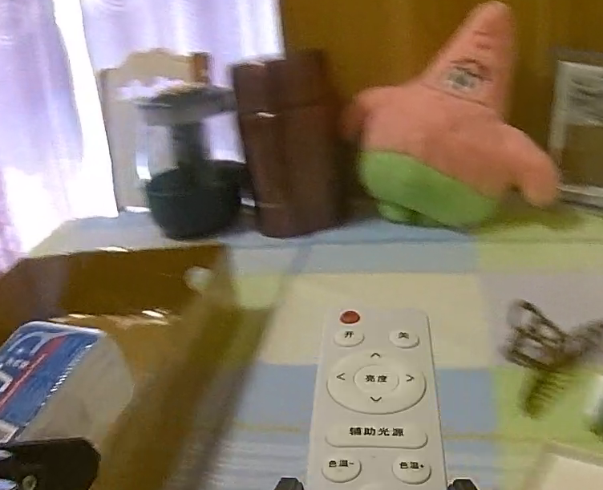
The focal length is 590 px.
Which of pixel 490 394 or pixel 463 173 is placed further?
pixel 463 173

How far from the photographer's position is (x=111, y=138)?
4.976ft

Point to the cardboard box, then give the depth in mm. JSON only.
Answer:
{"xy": [113, 308], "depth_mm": 527}

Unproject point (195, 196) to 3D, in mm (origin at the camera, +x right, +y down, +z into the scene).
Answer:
(-119, -56, 667)

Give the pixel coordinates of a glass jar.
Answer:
[184,171]

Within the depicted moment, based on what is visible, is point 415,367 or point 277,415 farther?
point 277,415

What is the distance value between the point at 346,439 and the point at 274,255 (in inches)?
18.39

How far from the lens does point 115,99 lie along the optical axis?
146.7 centimetres

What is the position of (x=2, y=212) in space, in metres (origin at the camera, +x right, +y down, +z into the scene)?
(-1.016, -0.146, 1.864)

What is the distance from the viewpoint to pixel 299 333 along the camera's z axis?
0.46 m

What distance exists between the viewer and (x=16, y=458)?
5.99 inches

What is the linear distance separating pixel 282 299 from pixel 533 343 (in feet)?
0.72

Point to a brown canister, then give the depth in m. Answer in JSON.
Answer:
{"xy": [288, 146], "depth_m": 0.624}

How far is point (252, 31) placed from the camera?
1553mm

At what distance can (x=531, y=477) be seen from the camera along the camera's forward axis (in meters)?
0.28

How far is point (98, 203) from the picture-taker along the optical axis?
1.76 m

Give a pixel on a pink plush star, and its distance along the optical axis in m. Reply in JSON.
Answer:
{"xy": [456, 131], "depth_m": 0.556}

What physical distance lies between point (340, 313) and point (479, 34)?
48.7 cm

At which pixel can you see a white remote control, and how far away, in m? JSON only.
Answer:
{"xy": [377, 435], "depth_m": 0.145}

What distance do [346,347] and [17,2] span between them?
1830 mm

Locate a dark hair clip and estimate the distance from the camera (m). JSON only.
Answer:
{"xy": [545, 348], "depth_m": 0.378}

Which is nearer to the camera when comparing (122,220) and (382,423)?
(382,423)

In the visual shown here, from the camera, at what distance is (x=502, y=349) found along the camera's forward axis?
399 millimetres
